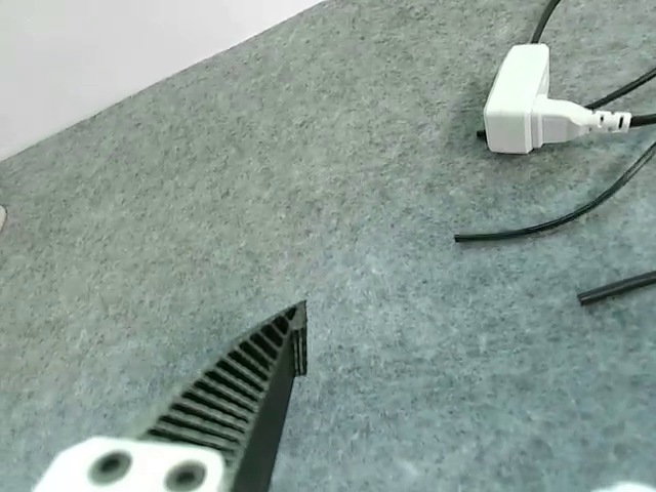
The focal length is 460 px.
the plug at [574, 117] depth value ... 200 mm
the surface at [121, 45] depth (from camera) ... 379 mm
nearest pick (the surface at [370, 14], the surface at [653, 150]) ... The surface at [653, 150]
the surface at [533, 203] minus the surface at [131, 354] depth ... -58 mm
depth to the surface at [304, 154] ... 293 mm
